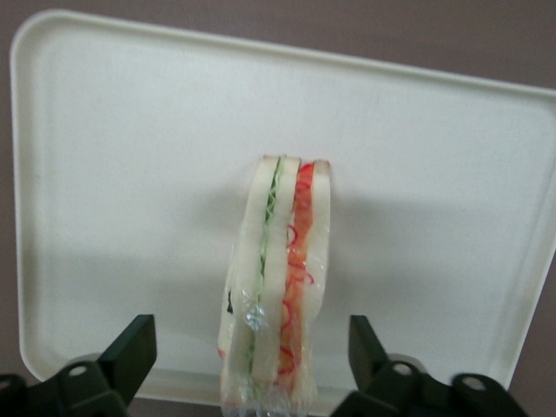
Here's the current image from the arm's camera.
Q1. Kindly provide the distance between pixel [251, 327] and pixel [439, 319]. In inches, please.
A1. Around 6.8in

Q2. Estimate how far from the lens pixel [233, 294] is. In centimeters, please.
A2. Around 16.9cm

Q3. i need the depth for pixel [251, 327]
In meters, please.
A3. Around 0.164m

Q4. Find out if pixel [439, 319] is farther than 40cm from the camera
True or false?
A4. False

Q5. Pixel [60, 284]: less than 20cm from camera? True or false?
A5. False

